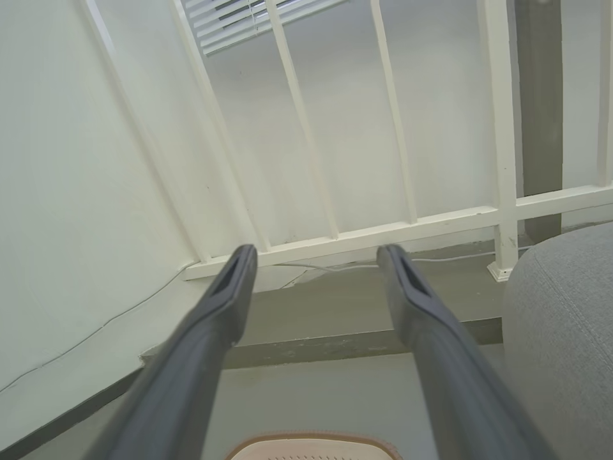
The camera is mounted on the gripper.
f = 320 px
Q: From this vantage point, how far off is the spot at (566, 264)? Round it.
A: That's 36 centimeters.
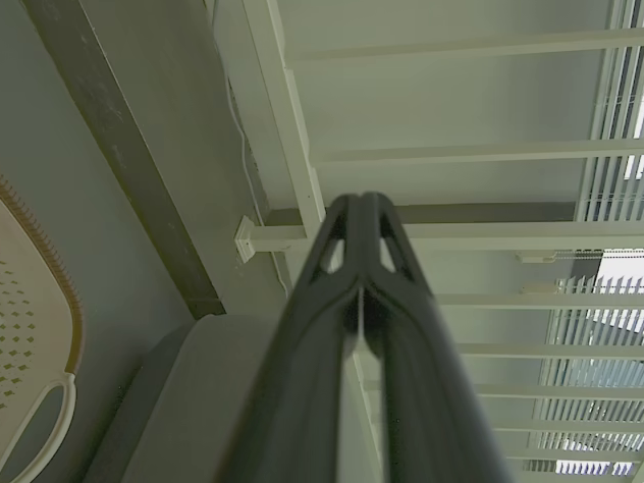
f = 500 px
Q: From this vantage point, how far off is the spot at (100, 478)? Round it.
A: That's 63 centimeters.
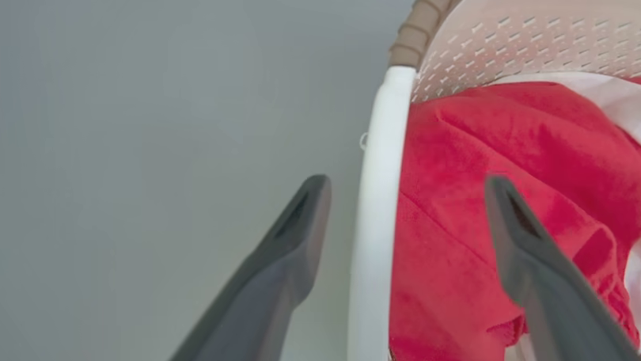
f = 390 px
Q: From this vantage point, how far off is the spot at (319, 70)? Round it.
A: That's 25 centimeters.
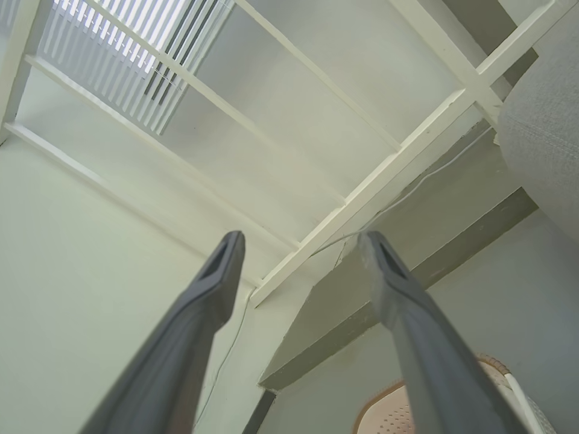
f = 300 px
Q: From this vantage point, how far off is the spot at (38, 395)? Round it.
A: That's 69 centimeters.
